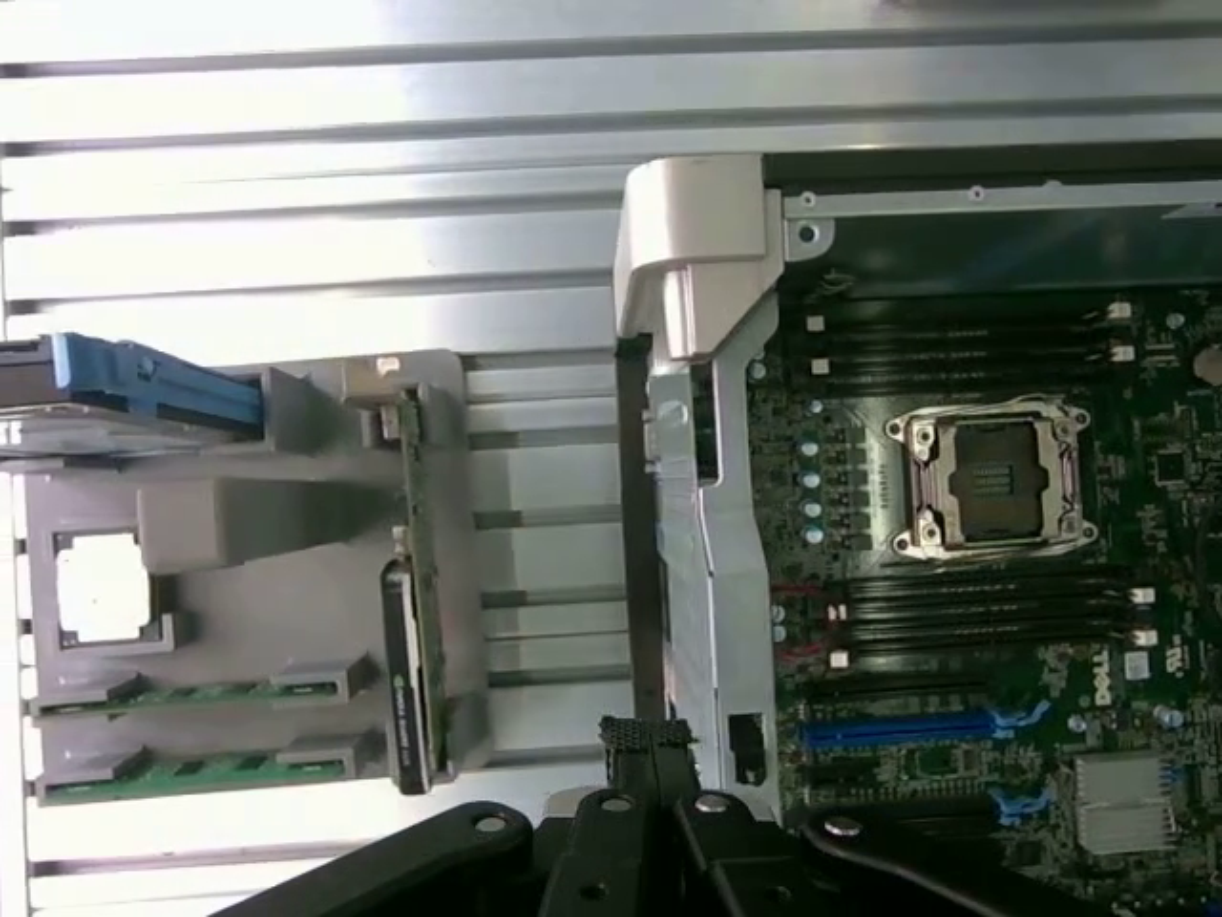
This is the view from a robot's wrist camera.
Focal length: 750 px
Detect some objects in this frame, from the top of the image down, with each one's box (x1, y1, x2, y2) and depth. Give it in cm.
1. open computer chassis: [615, 145, 1222, 915], 36.3 cm
2. green computer motherboard: [748, 283, 1222, 915], 36.3 cm

